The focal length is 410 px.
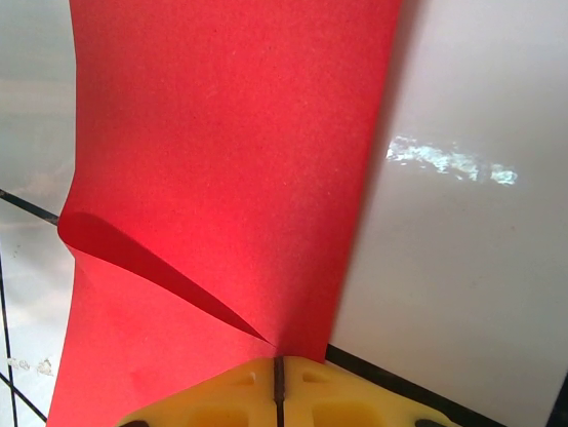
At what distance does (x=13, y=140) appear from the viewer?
0.481 feet

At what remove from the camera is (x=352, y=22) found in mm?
71

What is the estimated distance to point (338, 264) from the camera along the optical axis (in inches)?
3.16

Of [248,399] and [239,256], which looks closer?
[248,399]

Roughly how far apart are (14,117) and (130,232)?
71 millimetres

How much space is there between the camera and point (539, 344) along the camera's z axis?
0.063 m

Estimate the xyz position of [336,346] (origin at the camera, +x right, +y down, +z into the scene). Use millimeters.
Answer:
(11, 28, 84)

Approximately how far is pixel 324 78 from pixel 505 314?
0.051 metres

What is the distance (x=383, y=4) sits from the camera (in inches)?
2.67

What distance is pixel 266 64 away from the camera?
81 millimetres

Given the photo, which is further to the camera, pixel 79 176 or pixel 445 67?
pixel 79 176

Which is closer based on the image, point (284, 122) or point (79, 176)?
point (284, 122)

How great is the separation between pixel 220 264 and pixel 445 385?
5.4 centimetres

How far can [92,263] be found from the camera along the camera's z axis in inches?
5.04

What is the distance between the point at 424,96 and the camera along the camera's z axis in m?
0.067

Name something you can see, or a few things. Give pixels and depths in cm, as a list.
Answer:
- paper (221, 132): 9.0 cm

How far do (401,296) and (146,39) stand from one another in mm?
83

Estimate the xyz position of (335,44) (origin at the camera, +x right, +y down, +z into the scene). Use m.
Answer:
(0.009, -0.030, 0.073)
